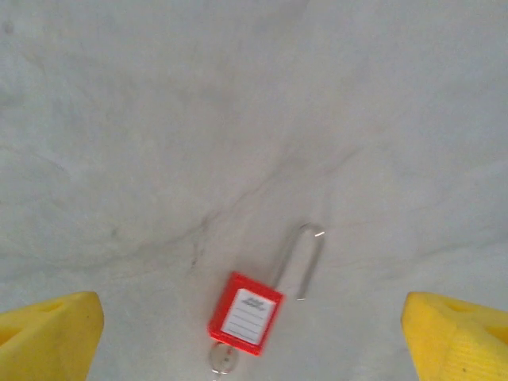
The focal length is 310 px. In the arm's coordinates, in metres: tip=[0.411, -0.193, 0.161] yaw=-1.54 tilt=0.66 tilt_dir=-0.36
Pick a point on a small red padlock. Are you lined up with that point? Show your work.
Small red padlock: pixel (248, 307)
Where the gripper would land if lowered vertically: (195, 268)
Gap right in the picture ≈ 0.033 m
Gap up in the picture ≈ -0.026 m
Picture right, in the arm's axes = (cos(yaw), sin(yaw)) = (cos(-1.54), sin(-1.54)) = (0.031, -1.000)
Picture up, in the arm's axes = (-sin(yaw), cos(yaw)) = (1.000, 0.031)
Move = gap right · picture right + gap up · picture up = 0.033 · (0.031, -1.000) + (-0.026) · (1.000, 0.031) = (-0.025, -0.034) m
New position = tip + move = (0.411, -0.193) + (-0.025, -0.034) = (0.386, -0.227) m
Length of the move = √((-0.025)² + (-0.034)²) = 0.042 m
Lined up (within 0.02 m)? 0.042 ≥ 0.02, so no
